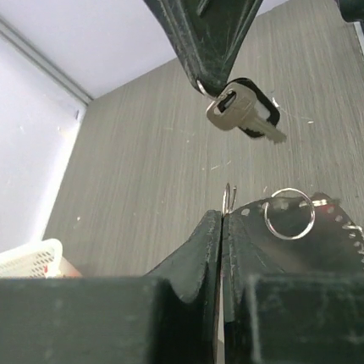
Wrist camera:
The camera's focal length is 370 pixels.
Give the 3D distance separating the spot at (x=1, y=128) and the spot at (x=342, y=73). 72.9 cm
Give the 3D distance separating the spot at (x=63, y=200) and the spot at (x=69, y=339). 86.3 cm
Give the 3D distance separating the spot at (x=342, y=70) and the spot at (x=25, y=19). 73.9 cm
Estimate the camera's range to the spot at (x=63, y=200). 85.7 cm
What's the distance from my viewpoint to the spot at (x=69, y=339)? 3.3 cm
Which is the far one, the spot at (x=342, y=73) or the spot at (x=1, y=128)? the spot at (x=1, y=128)
